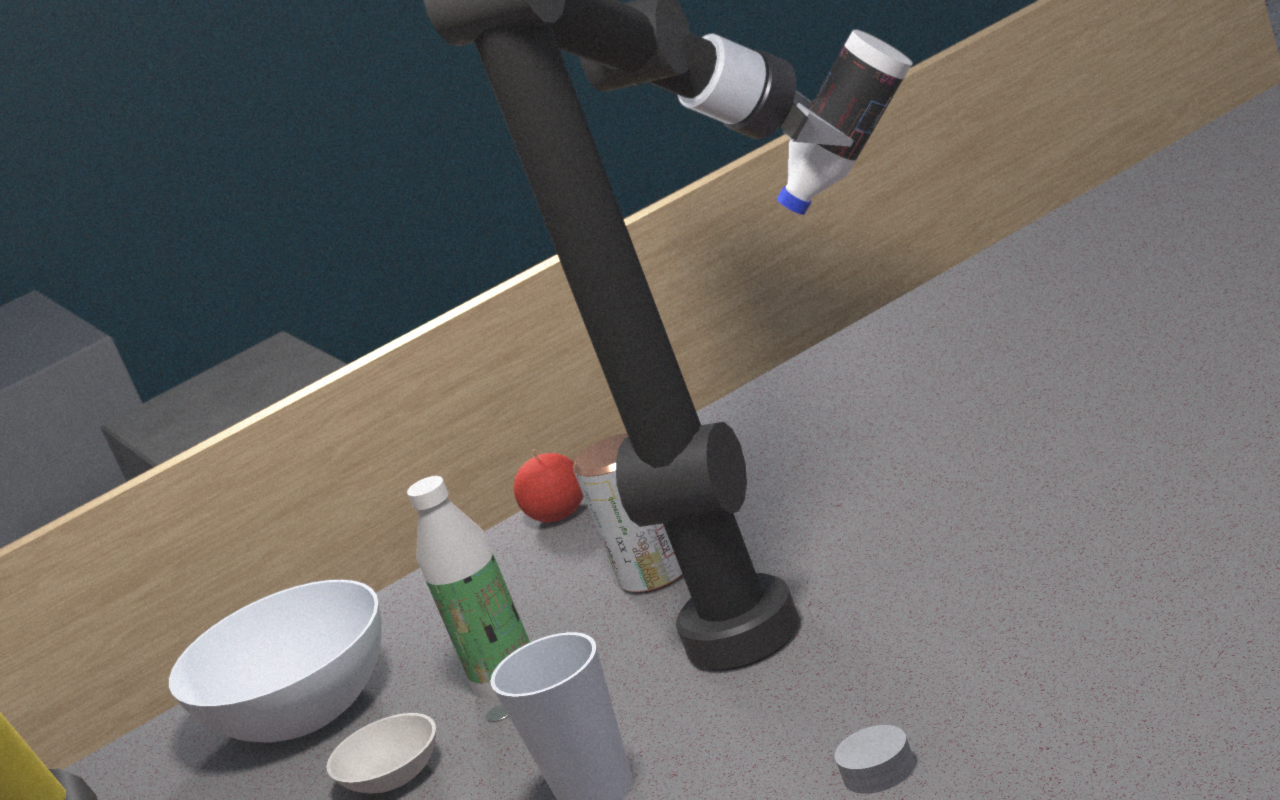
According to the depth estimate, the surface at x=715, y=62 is 230 centimeters from the camera.
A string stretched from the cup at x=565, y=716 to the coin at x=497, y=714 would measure 23 centimeters.
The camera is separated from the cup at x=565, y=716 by 186 centimeters.
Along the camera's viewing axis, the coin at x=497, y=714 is 208 centimeters out.
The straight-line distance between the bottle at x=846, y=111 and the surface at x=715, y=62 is 14 centimeters.
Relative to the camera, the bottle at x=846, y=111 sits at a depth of 237 centimeters.
